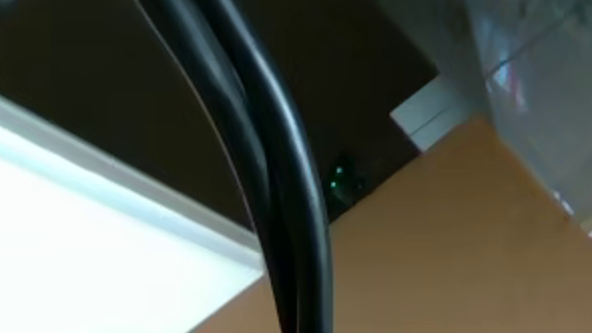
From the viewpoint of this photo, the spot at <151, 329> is 97.1 centimetres away.
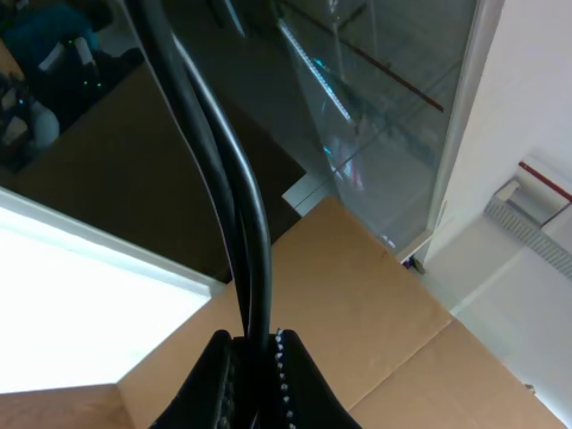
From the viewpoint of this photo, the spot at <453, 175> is 179.0 centimetres away.
